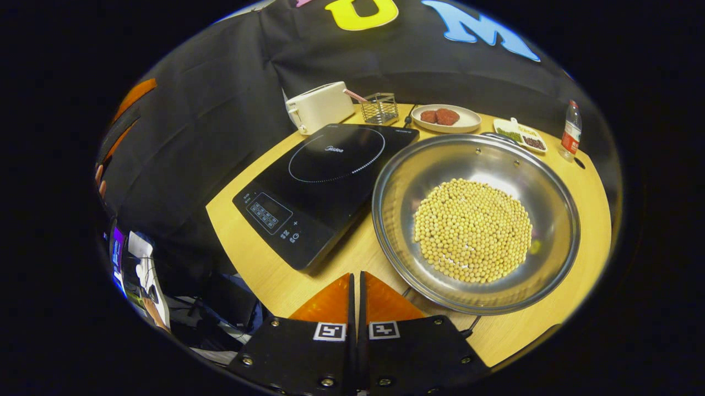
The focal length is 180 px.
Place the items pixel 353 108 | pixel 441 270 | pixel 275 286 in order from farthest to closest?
pixel 353 108
pixel 275 286
pixel 441 270

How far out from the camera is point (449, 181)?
0.811ft

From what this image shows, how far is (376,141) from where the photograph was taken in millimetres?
330

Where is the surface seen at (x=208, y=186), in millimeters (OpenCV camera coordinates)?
(-825, -104, 752)

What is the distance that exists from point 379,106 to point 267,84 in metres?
0.837

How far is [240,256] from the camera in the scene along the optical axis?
0.868 feet

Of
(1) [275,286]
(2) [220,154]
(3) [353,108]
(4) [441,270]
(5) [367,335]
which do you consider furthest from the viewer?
(2) [220,154]

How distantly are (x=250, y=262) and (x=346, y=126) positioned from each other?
15.98 inches

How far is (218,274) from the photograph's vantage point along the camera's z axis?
656 millimetres

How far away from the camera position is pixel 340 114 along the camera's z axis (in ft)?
1.762

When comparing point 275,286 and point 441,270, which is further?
point 275,286

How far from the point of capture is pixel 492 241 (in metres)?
0.168

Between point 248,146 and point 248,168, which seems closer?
point 248,168

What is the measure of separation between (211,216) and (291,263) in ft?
1.205

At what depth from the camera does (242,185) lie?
1.410 ft

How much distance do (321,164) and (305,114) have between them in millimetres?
269

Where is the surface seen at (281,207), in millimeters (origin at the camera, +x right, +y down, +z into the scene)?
(-112, 9, 259)

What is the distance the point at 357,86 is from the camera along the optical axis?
64.4cm

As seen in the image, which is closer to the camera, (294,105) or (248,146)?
(294,105)

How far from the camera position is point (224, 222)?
34.2cm

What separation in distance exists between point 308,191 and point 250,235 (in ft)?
0.519

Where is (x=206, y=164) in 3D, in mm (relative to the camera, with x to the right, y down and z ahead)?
(-820, -241, 712)

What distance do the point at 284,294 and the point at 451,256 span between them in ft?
0.746
